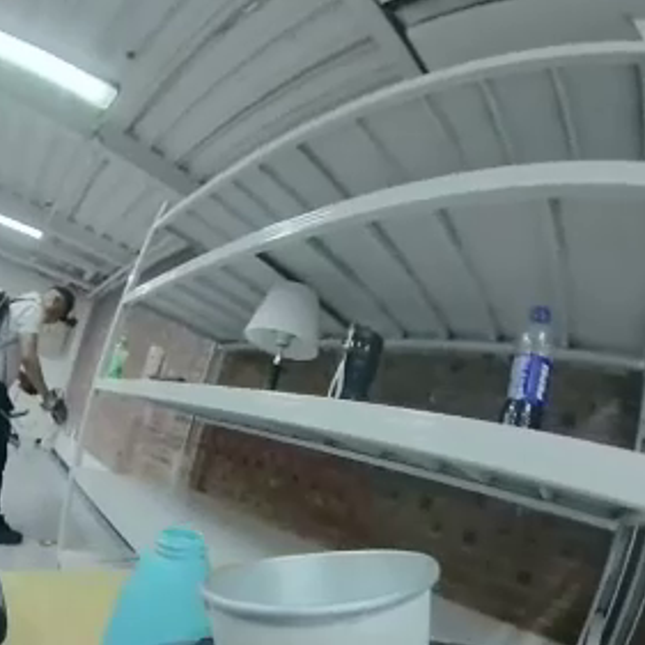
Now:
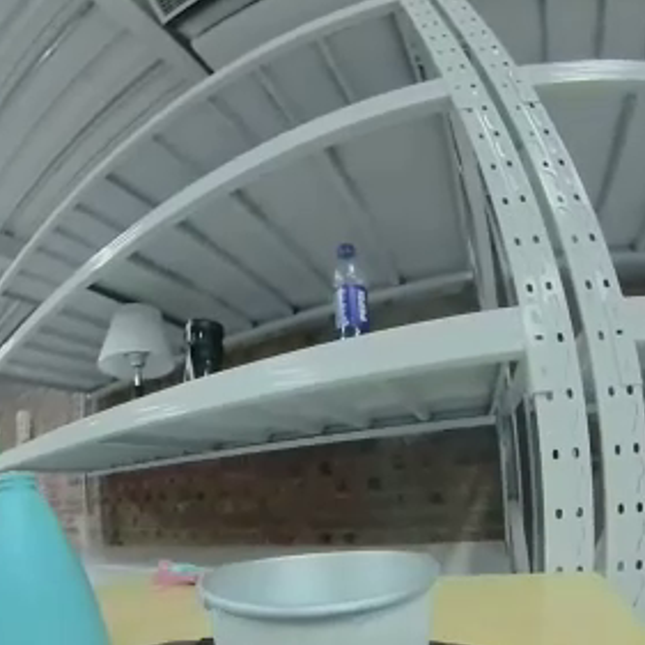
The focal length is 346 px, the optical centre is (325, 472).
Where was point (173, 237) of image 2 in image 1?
[359, 233]
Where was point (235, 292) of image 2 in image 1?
[399, 301]
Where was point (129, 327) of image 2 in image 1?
[285, 305]
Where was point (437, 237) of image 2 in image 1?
[623, 317]
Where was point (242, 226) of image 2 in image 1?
[432, 243]
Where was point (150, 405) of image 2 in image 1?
[287, 402]
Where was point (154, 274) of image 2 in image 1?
[326, 261]
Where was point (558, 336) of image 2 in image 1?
out of view
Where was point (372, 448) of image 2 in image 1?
[481, 503]
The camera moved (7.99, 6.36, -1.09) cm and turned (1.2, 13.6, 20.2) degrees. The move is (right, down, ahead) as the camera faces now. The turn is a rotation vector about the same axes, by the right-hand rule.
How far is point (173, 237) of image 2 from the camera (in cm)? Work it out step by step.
In image 1: (359, 233)
Lens distortion: too large to triangulate
Depth by eye ≈ 66.7 cm
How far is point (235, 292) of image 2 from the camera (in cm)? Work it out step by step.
In image 1: (399, 301)
Lens distortion: too large to triangulate
Depth by eye ≈ 96.0 cm
